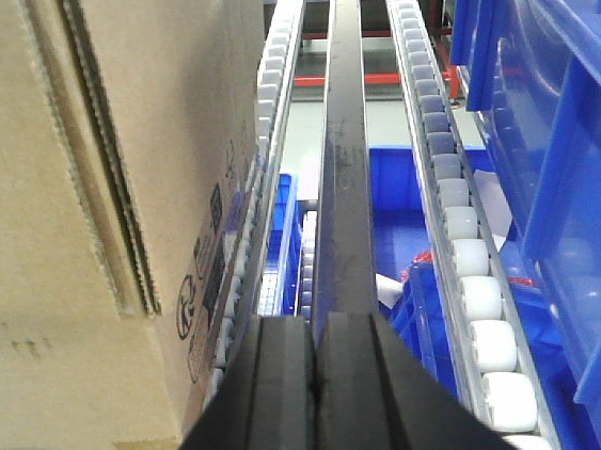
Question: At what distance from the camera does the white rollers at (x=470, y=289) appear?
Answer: about 34 centimetres

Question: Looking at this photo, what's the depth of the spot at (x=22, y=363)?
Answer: about 20 centimetres

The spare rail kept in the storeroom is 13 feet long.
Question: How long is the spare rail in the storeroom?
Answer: 13 feet long

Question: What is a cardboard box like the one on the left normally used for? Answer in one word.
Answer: Packaging

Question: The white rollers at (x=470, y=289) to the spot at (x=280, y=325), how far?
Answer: about 27 centimetres

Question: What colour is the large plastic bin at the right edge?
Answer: The large plastic bin is blue.

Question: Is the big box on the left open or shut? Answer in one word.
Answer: Shut

